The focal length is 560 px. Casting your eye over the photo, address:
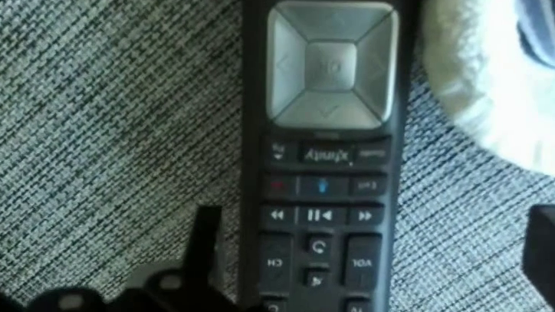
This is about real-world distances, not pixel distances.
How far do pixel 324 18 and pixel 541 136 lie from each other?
68 millimetres

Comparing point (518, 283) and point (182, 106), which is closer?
point (182, 106)

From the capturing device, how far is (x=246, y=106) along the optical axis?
15.4cm

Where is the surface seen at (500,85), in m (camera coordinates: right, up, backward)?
(0.054, 0.017, -0.137)

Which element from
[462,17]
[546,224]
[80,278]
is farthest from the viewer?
[80,278]

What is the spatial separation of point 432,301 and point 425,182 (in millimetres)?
51

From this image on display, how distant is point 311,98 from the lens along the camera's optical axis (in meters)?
0.149

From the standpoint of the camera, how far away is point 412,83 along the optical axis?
178mm

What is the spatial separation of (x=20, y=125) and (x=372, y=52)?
0.116 metres

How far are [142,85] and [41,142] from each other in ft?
0.132

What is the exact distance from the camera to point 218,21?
170mm

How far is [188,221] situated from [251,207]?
0.044 metres

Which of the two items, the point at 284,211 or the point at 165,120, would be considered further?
the point at 165,120

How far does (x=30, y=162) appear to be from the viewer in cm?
18.7

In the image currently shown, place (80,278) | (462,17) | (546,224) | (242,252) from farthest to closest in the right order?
(80,278), (242,252), (546,224), (462,17)

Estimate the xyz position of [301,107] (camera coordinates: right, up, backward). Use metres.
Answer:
(0.006, 0.013, -0.150)

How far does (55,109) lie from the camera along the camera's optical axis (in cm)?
18.0

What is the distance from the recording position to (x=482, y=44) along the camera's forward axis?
0.423 ft

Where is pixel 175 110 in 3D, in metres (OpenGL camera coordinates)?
(-0.033, 0.015, -0.181)

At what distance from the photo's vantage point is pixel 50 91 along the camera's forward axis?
17.8cm

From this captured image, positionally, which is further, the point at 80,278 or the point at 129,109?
the point at 80,278

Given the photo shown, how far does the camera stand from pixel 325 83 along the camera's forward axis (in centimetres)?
14.7

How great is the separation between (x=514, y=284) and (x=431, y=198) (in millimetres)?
51
